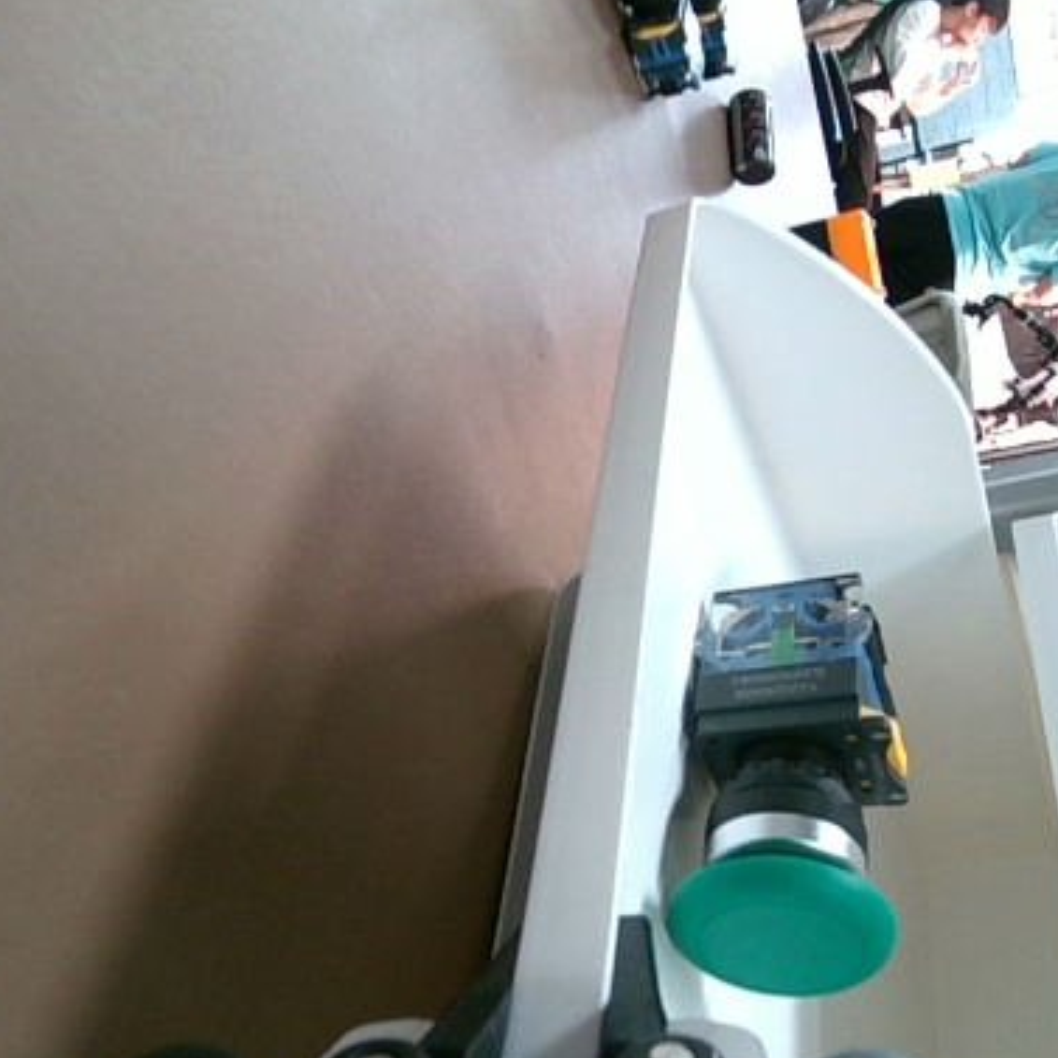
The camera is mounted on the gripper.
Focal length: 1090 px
| the green button at (778, 921) grasp width | 0.039 m |
| the green button at (778, 921) range from camera | 0.188 m |
